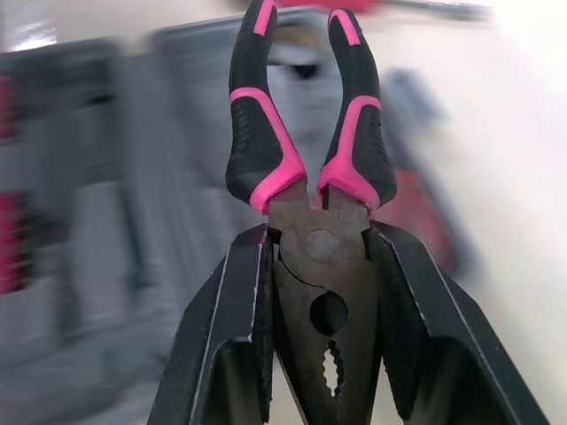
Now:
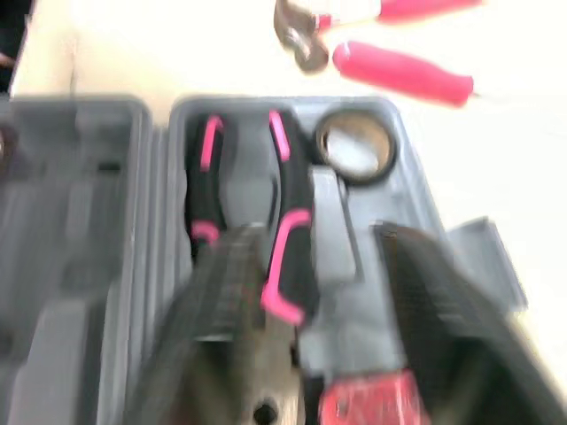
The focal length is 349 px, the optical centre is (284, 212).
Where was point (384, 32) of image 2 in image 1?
out of view
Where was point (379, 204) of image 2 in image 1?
hidden
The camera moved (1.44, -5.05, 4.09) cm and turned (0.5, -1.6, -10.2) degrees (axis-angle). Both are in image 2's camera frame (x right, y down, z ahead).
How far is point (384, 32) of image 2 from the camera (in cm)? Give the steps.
Same point in image 1: out of view, so can't triangulate
Depth by eye: about 24.2 cm
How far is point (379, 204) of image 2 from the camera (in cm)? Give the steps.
Same point in image 1: hidden, so can't triangulate
Depth by eye: about 16.4 cm
